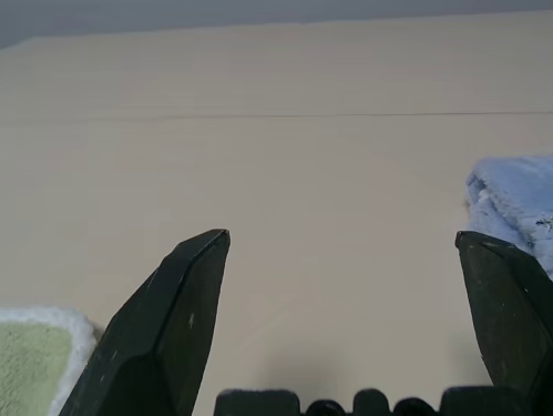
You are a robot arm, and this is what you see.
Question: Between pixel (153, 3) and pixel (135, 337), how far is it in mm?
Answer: About 736 mm.

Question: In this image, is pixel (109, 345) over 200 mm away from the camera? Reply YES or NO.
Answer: NO.

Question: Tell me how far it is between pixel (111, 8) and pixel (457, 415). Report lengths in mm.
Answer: About 798 mm.

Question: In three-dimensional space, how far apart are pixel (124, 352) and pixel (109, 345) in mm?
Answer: About 4 mm.

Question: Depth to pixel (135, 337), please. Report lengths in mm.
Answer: About 81 mm.

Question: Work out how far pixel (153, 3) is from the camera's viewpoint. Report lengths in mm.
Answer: About 706 mm.

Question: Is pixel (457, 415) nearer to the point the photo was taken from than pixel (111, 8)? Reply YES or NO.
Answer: YES.

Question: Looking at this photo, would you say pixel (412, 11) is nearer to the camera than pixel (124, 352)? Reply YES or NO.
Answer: NO.

